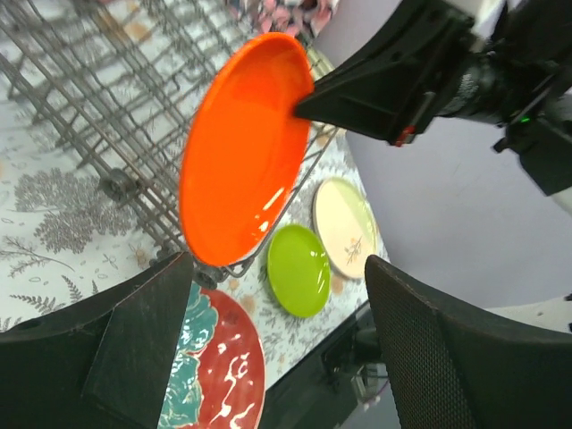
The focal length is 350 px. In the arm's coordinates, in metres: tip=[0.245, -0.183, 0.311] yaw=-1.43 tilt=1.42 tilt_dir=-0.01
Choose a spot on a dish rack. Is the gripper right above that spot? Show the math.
Dish rack: pixel (113, 76)
Spot straight below the gripper: (61, 333)
Offset right in the picture ≈ -0.029 m, after correcting for the viewing angle (in raw pixels, the point is right of the landing spot)
Offset up in the picture ≈ 0.300 m
Picture right, in the arm's axes = (cos(yaw), sin(yaw)) = (cos(-1.43), sin(-1.43)) = (0.140, -0.990)
Picture up, in the arm's axes = (-sin(yaw), cos(yaw)) = (0.990, 0.140)
Move = offset right * picture right + offset up * picture up = -0.029 * (0.140, -0.990) + 0.300 * (0.990, 0.140) = (0.293, 0.071) m
Goal = tip + move = (0.245, -0.183) + (0.293, 0.071) = (0.538, -0.112) m
Length of the move = sqrt(0.293^2 + 0.071^2) = 0.301 m
Lined up (within 0.02 m)? 0.301 >= 0.02, so no
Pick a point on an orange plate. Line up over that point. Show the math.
Orange plate: pixel (245, 149)
Spot straight below the gripper: (61, 333)
Offset right in the picture ≈ 0.022 m
Offset up in the picture ≈ 0.101 m
Picture right, in the arm's axes = (cos(yaw), sin(yaw)) = (cos(-1.43), sin(-1.43)) = (0.140, -0.990)
Picture up, in the arm's axes = (-sin(yaw), cos(yaw)) = (0.990, 0.140)
Move = offset right * picture right + offset up * picture up = 0.022 * (0.140, -0.990) + 0.101 * (0.990, 0.140) = (0.103, -0.008) m
Goal = tip + move = (0.245, -0.183) + (0.103, -0.008) = (0.348, -0.191) m
Length of the move = sqrt(0.103^2 + (-0.008)^2) = 0.103 m
Lined up to begin with (within 0.02 m)? 0.103 >= 0.02, so no
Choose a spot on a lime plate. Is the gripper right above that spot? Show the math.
Lime plate: pixel (298, 264)
Spot straight below the gripper: (61, 333)
Offset right in the picture ≈ 0.318 m
Offset up in the picture ≈ 0.149 m
Picture right, in the arm's axes = (cos(yaw), sin(yaw)) = (cos(-1.43), sin(-1.43)) = (0.140, -0.990)
Picture up, in the arm's axes = (-sin(yaw), cos(yaw)) = (0.990, 0.140)
Move = offset right * picture right + offset up * picture up = 0.318 * (0.140, -0.990) + 0.149 * (0.990, 0.140) = (0.192, -0.294) m
Goal = tip + move = (0.245, -0.183) + (0.192, -0.294) = (0.437, -0.477) m
Length of the move = sqrt(0.192^2 + (-0.294)^2) = 0.351 m
Lined up (within 0.02 m)? 0.351 >= 0.02, so no
